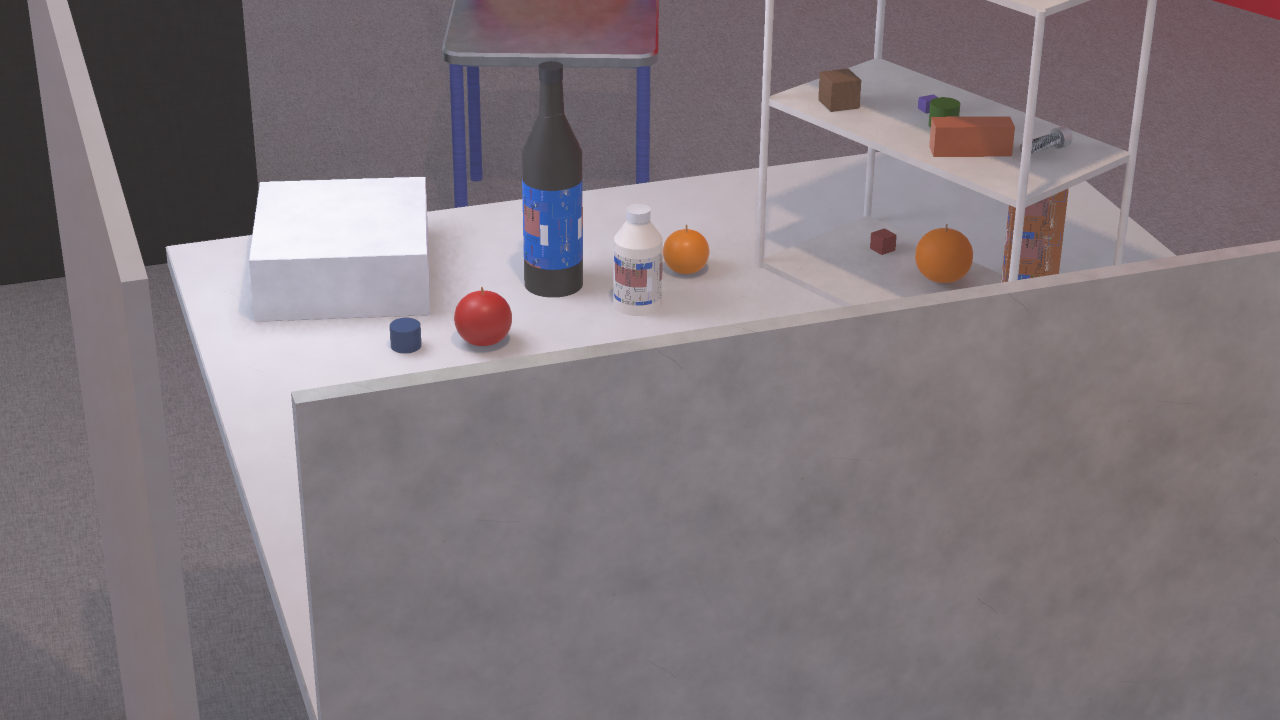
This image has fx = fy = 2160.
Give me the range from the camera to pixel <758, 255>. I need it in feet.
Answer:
That's 9.3 ft.
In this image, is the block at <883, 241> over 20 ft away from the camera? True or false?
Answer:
False.
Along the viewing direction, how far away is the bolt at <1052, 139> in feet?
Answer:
It's about 8.5 ft away.
